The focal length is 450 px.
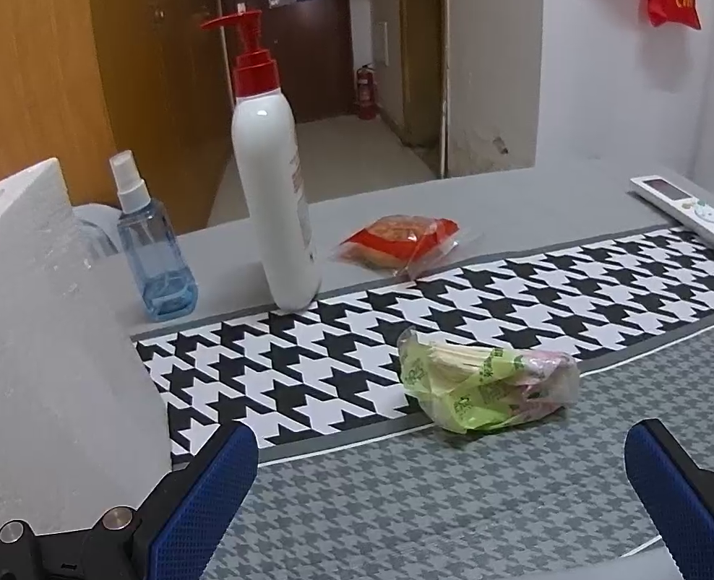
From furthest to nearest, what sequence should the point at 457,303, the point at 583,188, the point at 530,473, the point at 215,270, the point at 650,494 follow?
the point at 583,188 → the point at 215,270 → the point at 457,303 → the point at 530,473 → the point at 650,494

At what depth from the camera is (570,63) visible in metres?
1.090

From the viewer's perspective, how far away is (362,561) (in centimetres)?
16.6

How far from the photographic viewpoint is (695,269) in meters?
0.287

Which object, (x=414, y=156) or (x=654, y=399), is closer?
(x=654, y=399)

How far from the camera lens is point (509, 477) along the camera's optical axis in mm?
187

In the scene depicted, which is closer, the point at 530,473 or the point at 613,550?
the point at 613,550

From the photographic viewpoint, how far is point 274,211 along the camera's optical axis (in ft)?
0.878

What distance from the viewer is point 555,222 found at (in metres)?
0.368

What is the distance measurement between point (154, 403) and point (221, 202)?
7.758 feet

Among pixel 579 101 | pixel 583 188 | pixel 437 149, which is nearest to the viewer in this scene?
pixel 583 188

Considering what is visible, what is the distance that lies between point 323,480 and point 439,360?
3.22 inches

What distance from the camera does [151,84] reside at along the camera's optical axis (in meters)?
1.471

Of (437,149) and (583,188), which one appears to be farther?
(437,149)

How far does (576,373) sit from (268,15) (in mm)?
3694

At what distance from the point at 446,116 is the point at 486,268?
6.072 ft

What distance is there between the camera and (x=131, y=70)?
1254 mm

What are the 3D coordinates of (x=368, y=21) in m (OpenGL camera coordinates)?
(0.001, 2.184, -3.167)

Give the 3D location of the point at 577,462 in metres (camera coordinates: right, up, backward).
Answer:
(0.103, -0.085, -0.185)

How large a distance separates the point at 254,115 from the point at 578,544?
27.7 centimetres

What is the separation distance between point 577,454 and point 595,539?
0.047 metres

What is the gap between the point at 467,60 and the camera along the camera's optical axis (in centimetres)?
159.8

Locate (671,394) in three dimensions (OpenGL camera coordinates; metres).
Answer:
(0.176, -0.061, -0.201)
